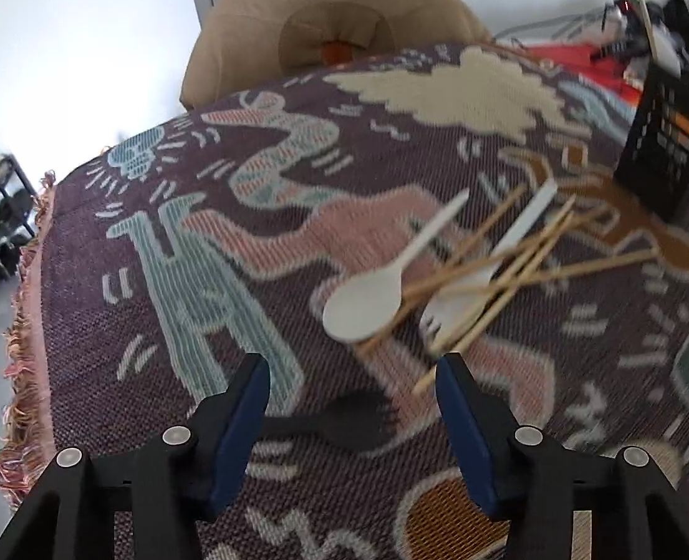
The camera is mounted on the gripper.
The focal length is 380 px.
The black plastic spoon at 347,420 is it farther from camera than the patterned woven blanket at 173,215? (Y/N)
N

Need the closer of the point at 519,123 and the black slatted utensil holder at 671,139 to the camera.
the black slatted utensil holder at 671,139

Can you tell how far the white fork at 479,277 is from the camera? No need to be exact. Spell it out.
twenty-two centimetres

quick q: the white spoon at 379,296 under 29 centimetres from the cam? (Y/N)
Y

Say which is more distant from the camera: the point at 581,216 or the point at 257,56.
the point at 257,56

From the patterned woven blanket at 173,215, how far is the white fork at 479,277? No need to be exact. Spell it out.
twenty-four centimetres

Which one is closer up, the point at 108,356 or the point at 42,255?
the point at 108,356

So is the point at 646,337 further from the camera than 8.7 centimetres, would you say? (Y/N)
Y

